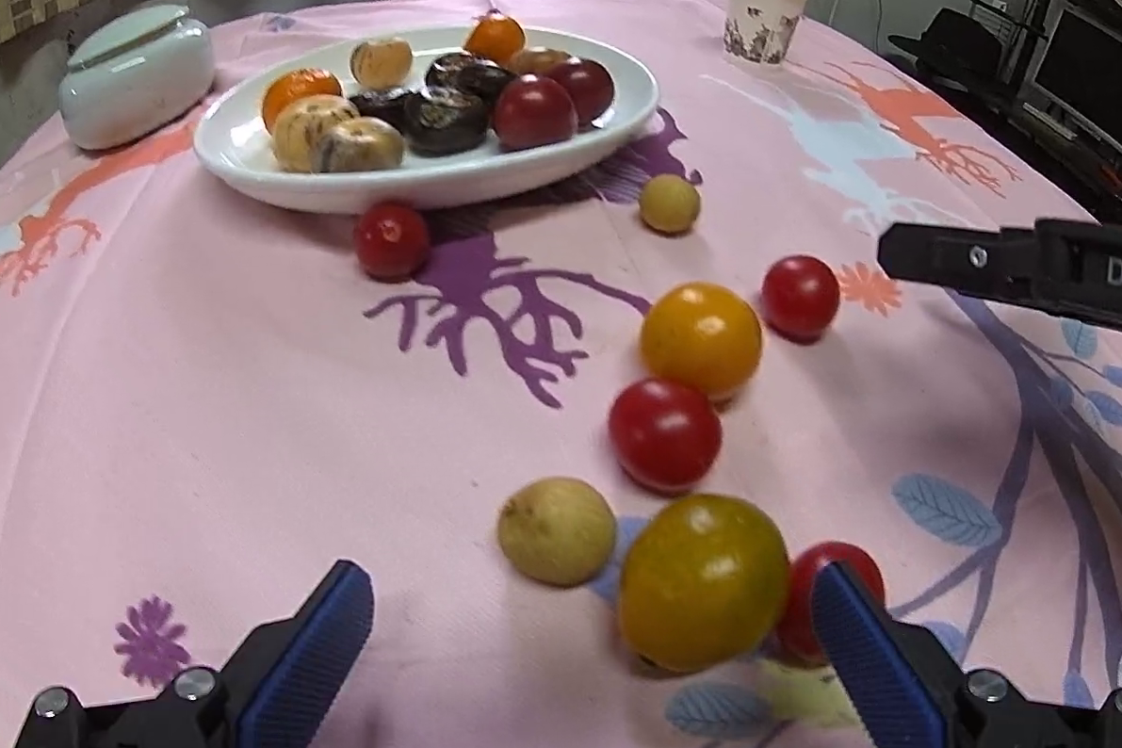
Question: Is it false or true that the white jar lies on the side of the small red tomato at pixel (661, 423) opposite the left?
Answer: false

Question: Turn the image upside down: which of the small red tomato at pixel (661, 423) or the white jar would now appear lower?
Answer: the white jar

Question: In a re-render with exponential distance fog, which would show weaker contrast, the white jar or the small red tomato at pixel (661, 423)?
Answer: the white jar

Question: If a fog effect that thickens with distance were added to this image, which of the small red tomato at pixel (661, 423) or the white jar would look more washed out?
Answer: the white jar

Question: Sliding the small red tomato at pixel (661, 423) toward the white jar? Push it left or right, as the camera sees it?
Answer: left

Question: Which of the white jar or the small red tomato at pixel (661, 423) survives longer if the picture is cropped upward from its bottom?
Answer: the white jar

